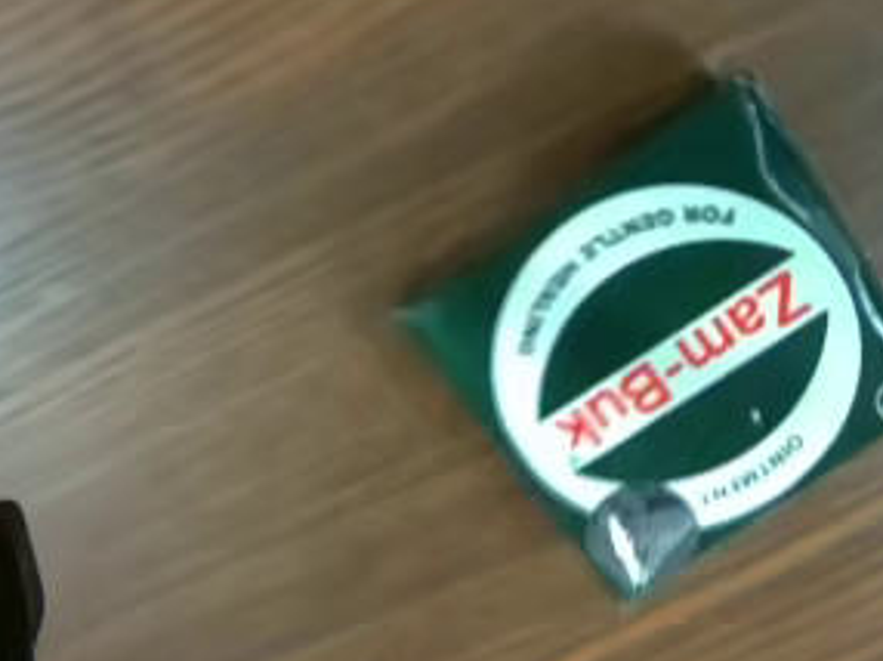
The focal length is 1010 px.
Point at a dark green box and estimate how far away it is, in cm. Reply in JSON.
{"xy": [677, 356], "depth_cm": 15.4}
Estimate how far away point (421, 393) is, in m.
0.183
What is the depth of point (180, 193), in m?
0.176
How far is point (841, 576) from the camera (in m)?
0.190
